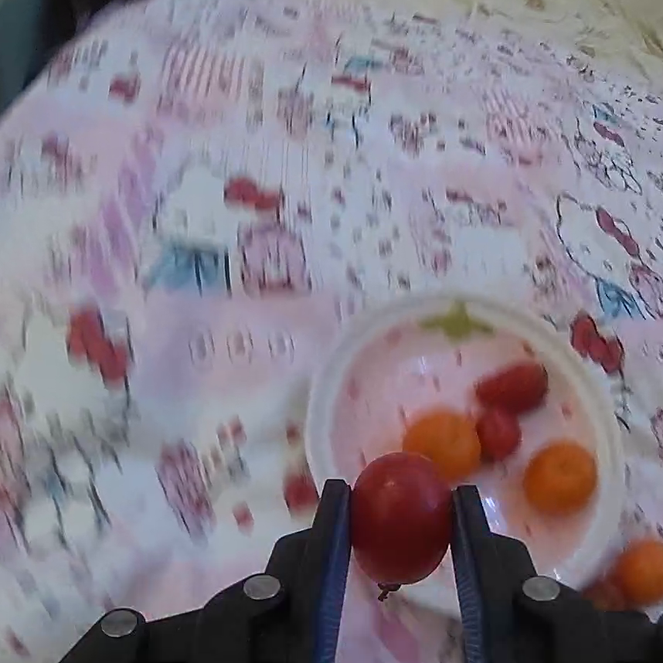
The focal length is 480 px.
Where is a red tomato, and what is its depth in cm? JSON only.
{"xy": [402, 497], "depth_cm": 11.3}
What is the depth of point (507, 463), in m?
0.282
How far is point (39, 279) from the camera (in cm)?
20.9
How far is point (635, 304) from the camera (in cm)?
36.2
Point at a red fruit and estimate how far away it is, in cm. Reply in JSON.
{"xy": [518, 389], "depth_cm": 28.4}
